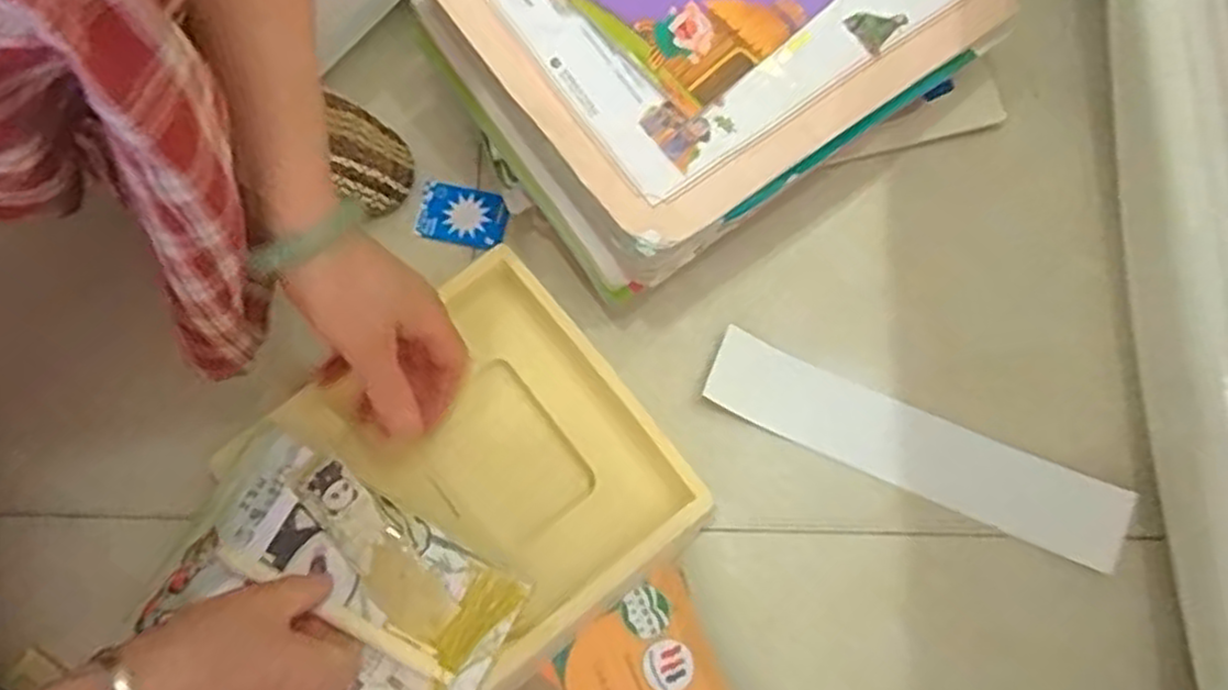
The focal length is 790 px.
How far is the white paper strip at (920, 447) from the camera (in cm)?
47.4
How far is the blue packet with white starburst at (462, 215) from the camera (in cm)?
51.9
